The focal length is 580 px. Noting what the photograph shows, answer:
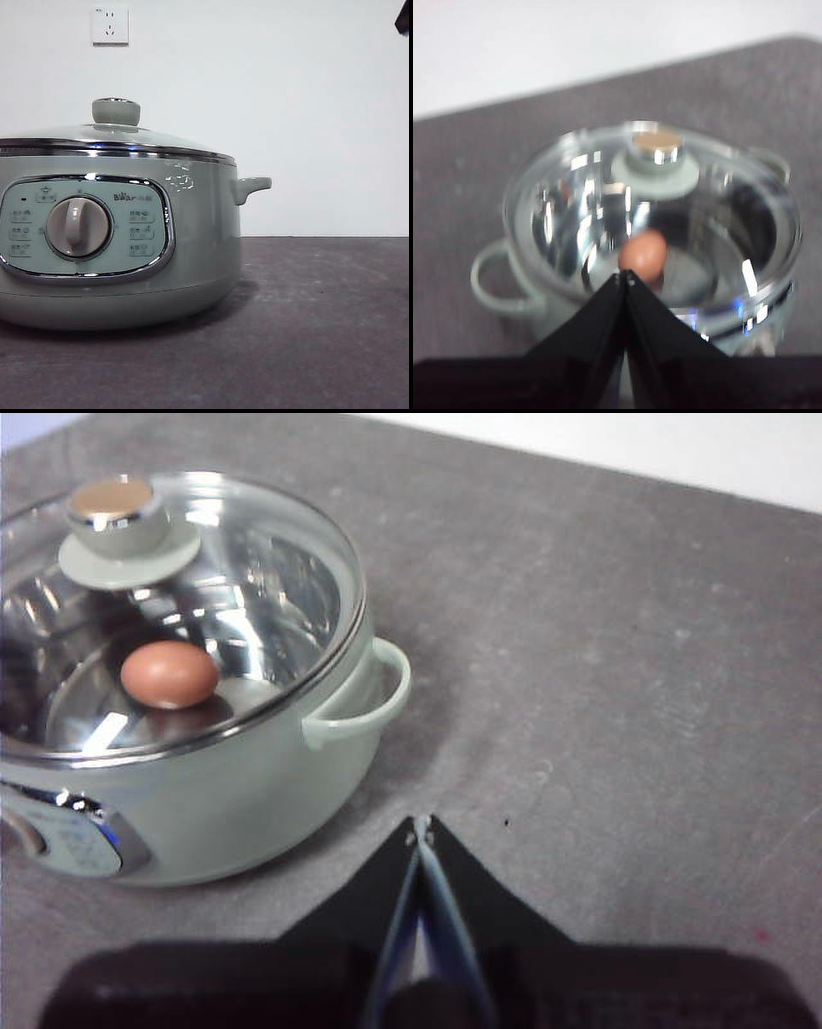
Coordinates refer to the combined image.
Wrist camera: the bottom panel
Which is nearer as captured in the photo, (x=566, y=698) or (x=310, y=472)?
(x=566, y=698)

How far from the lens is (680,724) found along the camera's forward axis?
1.435 ft

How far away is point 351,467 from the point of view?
0.71 meters

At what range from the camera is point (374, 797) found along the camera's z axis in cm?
39.8

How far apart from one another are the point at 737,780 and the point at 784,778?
0.105ft

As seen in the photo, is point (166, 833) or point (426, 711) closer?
point (166, 833)

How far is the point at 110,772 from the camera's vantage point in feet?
0.82

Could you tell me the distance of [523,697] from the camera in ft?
1.50

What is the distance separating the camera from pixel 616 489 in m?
0.67

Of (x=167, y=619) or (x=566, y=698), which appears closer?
(x=167, y=619)

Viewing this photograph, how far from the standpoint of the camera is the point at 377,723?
0.29m

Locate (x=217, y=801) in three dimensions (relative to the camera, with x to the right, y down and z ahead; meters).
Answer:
(-0.099, 0.040, 0.284)

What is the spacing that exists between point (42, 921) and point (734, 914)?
40.7 centimetres

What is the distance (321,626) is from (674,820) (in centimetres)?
26.8

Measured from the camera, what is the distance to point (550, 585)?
551mm

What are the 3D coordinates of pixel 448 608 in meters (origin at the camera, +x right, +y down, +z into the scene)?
(0.025, -0.103, 0.530)

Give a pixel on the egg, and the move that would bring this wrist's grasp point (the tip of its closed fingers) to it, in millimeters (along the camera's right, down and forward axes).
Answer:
(170, 673), offset (-154, -54, 224)

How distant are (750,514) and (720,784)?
1.256 ft
